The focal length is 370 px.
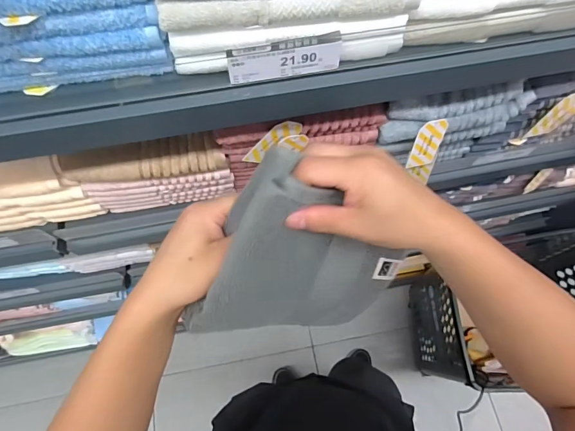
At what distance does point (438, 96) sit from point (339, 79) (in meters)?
0.16

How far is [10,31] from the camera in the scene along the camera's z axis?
0.28 meters

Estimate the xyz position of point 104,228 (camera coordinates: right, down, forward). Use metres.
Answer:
(-0.293, 0.020, 0.599)

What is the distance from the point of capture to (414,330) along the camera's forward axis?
1.49 meters

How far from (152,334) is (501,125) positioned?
51.9 centimetres

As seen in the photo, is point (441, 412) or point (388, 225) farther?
point (441, 412)

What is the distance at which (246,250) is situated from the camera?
282 mm

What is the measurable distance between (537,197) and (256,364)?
1140 millimetres

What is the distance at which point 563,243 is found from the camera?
3.925ft

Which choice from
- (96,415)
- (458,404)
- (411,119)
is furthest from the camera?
(458,404)

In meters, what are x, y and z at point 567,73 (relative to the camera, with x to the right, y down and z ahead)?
(0.341, -0.173, 0.456)

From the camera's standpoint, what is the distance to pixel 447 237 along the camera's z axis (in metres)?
0.28

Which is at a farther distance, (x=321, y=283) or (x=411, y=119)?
(x=411, y=119)

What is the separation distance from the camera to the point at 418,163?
52.0cm

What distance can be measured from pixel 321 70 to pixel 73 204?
1.319ft

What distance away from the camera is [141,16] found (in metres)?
0.29

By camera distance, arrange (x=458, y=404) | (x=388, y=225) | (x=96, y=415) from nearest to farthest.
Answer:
(x=388, y=225)
(x=96, y=415)
(x=458, y=404)

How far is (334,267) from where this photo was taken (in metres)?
0.35

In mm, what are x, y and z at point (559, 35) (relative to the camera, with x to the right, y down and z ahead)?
(275, -182, 379)

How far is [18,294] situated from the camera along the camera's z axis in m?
0.83

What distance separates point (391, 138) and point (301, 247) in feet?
0.74

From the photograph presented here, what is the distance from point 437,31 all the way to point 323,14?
0.12 meters

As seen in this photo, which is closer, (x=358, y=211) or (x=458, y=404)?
(x=358, y=211)
